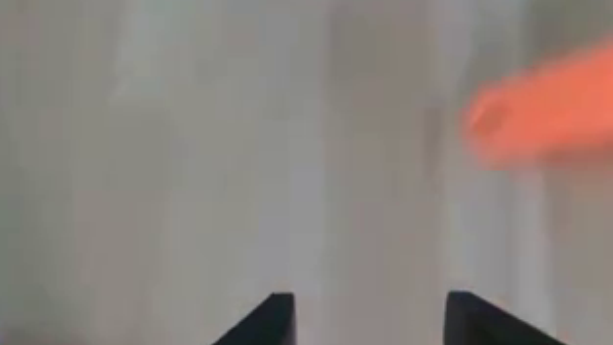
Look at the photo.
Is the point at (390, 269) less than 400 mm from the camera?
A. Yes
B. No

A. Yes

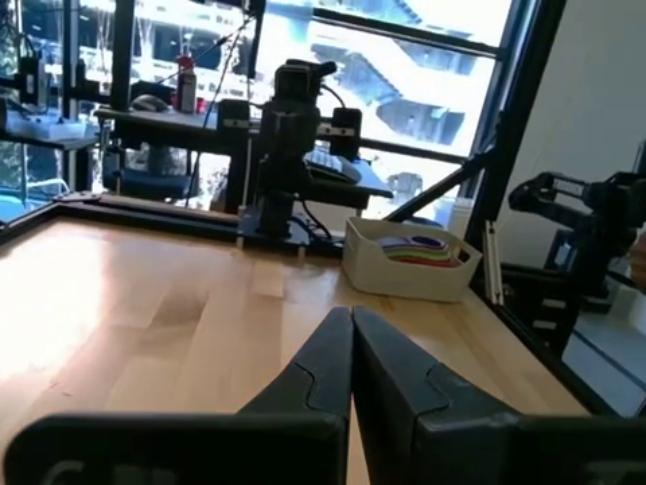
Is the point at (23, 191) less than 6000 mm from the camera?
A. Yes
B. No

A. Yes

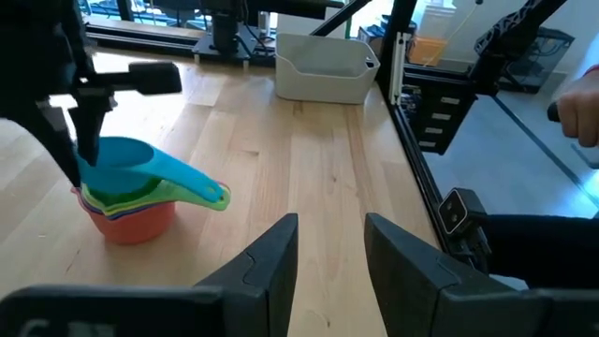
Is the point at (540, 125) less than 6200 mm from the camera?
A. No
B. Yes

B. Yes

